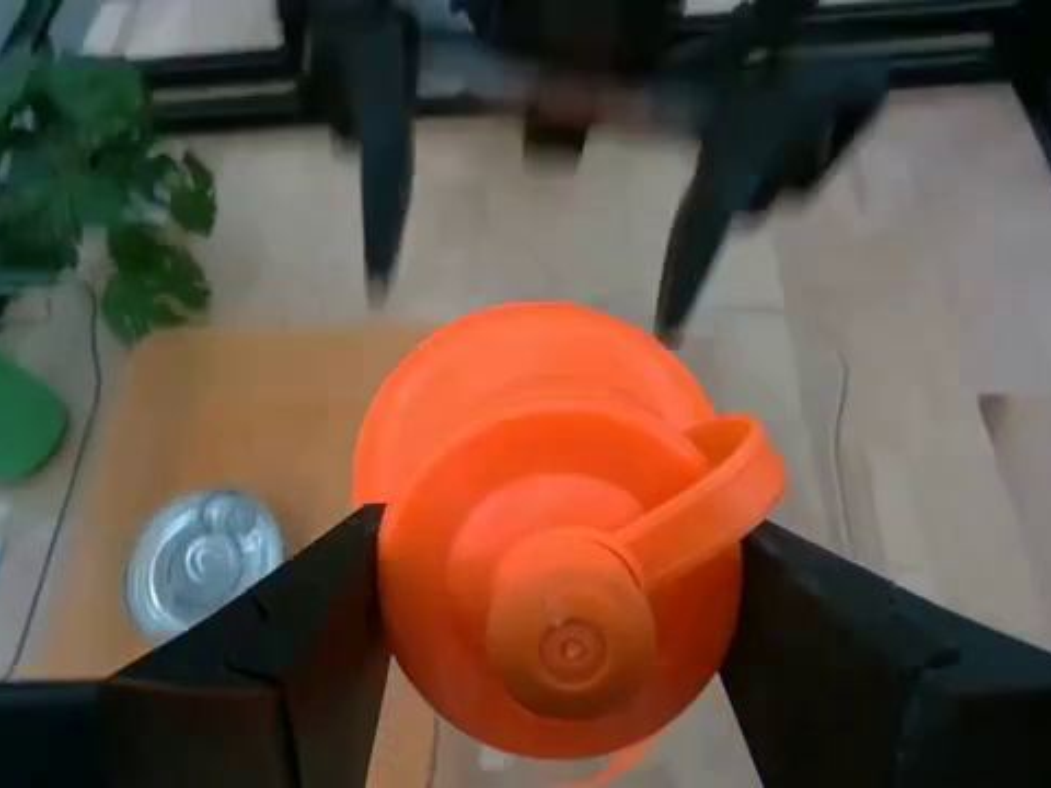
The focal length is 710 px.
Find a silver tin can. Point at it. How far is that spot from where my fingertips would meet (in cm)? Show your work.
Where the fingertips would meet: pixel (540, 526), depth: about 11.0 cm
Silver tin can: pixel (209, 550), depth: about 36.9 cm
Forward = object depth - fingertip depth = 36.9 - 11.0 = 25.9 cm
Right of the fingertips: about -14.9 cm
Down from the fingertips: about 5.8 cm
Straight-line distance = sqrt(forward^2 + right^2 + down^2) = sqrt(25.9^2 + (-14.9)^2 + 5.8^2) = 30.4 cm
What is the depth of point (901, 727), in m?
0.059
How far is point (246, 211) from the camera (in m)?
0.520
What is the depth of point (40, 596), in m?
0.403
